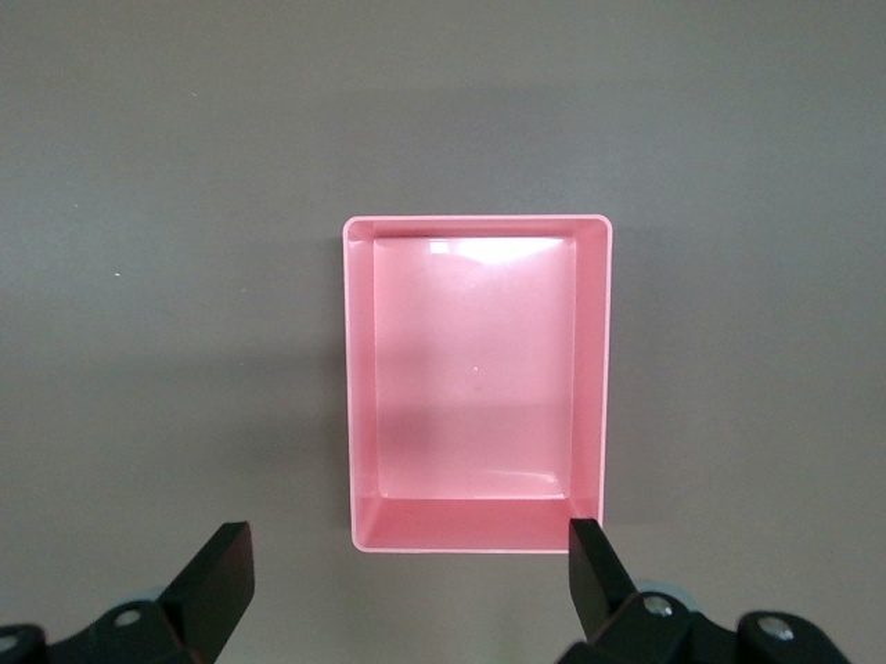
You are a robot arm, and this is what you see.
If I want the fingers aimed exactly at the pink bin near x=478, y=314, how do I shift them without going forward?
A) 5 centimeters right; 3 centimeters up B) 5 centimeters right; 3 centimeters down C) 5 centimeters left; 3 centimeters down D) 5 centimeters left; 3 centimeters up
A)
How far ahead of the fingertips, in the direction they point, is the pink bin?
A) 42 centimeters B) 63 centimeters
A)
